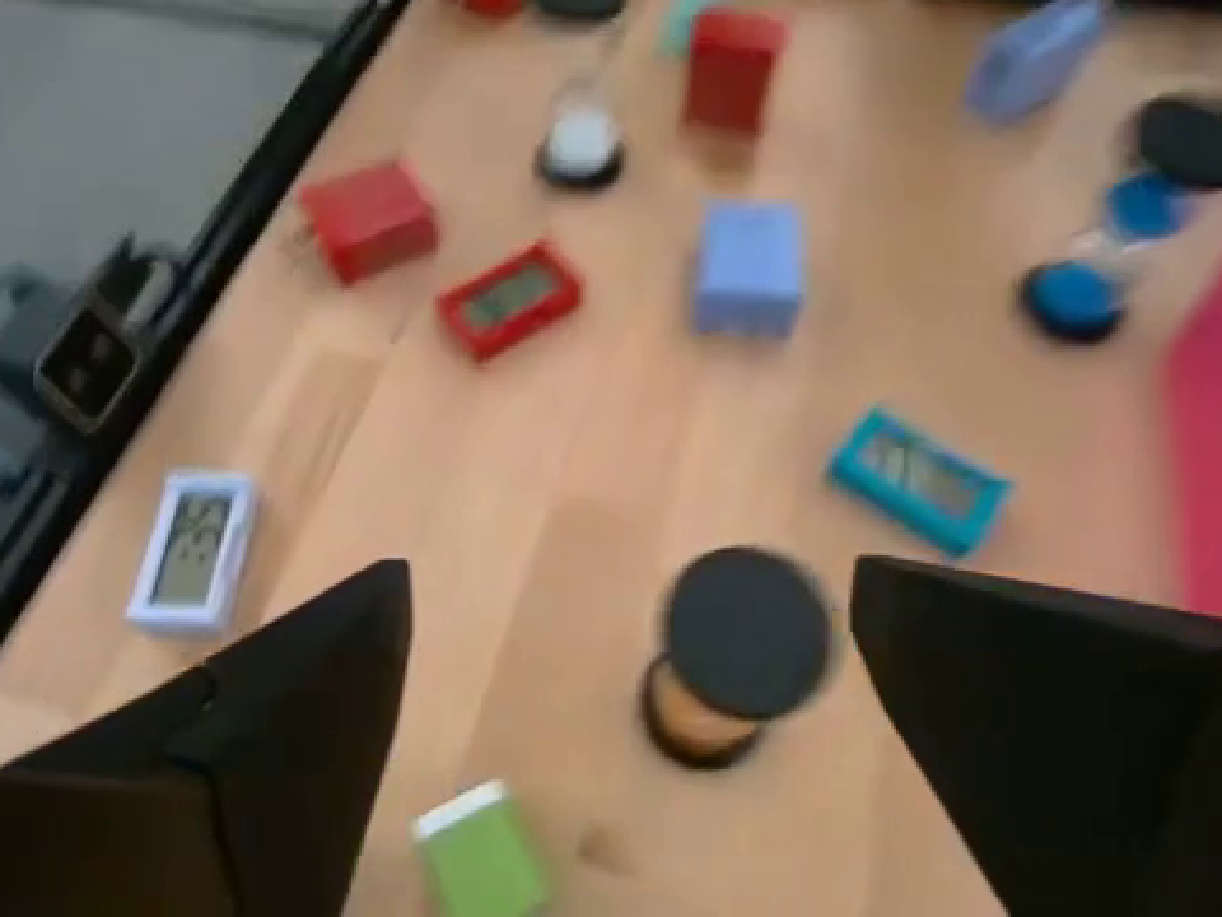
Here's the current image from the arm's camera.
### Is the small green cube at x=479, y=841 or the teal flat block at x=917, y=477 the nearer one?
small green cube

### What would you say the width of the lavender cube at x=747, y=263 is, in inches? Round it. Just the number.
2

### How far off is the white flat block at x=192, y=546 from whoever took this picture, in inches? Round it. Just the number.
13

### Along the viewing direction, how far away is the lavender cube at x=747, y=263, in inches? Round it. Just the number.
15

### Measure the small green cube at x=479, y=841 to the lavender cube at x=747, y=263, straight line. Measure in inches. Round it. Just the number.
10

